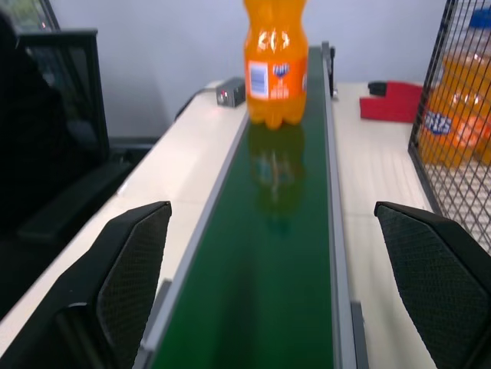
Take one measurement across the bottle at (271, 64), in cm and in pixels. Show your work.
Real size ≈ 6.1 cm
Endpoints: (245, 65), (307, 64)
Size in pixels = √((307 − 245)² + (65 − 64)²) = 62 px
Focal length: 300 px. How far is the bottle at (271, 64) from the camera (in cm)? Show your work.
Distance = focal length × real size / size in pixels = 300 × 6.1 / 62 = 29.5 cm
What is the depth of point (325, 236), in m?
0.184
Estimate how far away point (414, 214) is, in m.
0.082
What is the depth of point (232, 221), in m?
0.206
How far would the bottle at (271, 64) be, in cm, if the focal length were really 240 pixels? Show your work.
Distance = focal length × real size / size in pixels = 240 × 6.1 / 62 = 23.6 cm
